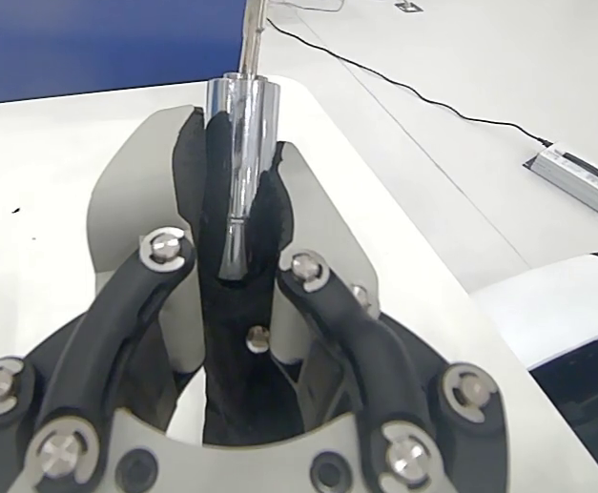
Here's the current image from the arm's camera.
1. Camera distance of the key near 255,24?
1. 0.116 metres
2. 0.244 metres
1
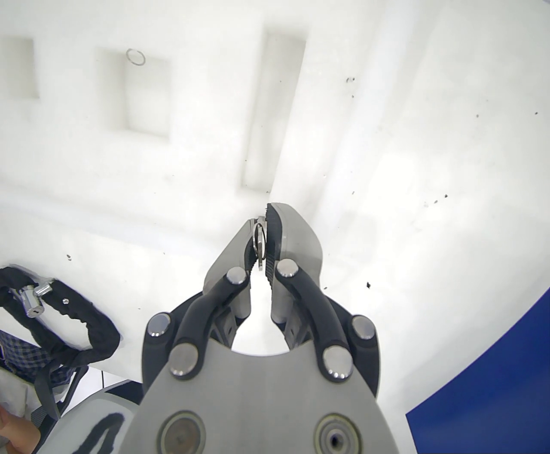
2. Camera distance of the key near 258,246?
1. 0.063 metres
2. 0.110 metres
2
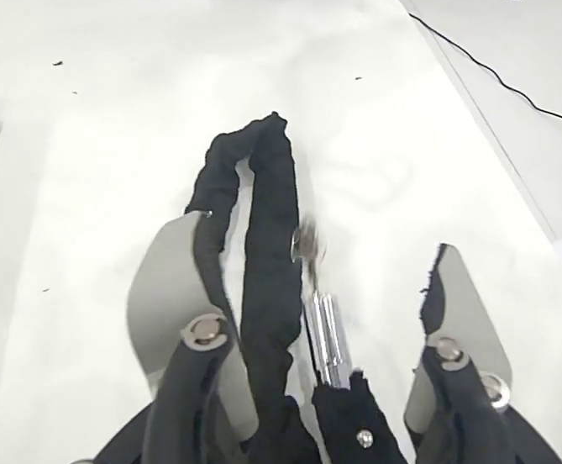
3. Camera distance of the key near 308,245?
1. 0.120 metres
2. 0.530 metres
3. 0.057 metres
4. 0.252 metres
4
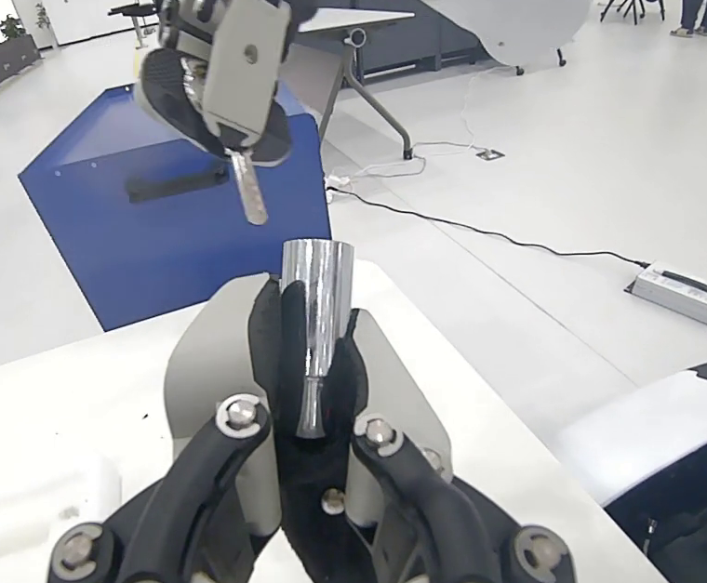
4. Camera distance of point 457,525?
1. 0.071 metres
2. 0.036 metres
1
